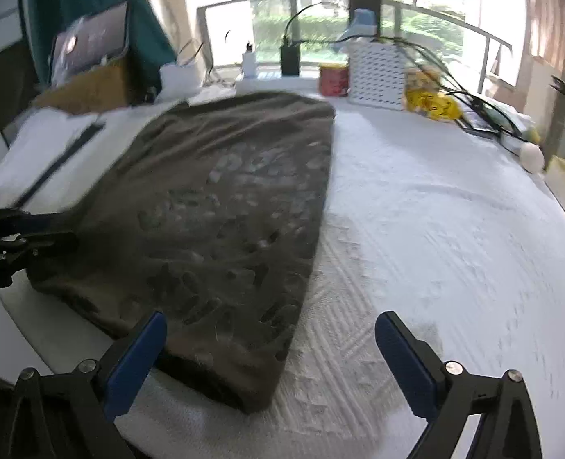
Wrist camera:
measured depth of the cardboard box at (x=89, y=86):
37.6 cm
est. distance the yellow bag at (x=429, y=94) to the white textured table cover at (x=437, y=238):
30.3 cm
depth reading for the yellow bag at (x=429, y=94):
32.1 cm
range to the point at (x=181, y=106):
32.9 cm
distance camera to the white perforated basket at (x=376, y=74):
32.9 cm
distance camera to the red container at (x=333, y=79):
38.4 cm
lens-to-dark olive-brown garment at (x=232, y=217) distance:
17.9 cm
